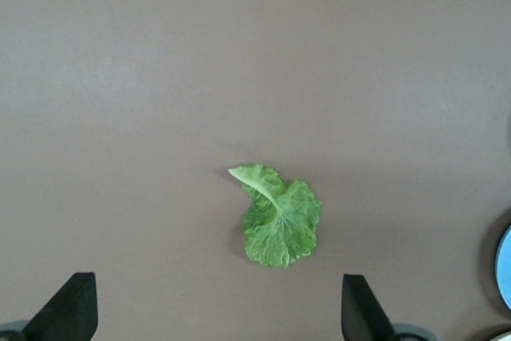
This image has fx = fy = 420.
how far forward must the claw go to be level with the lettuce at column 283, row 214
Approx. 0.425 metres
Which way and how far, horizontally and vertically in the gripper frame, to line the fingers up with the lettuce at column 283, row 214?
Right by 0.064 metres; down by 0.080 metres
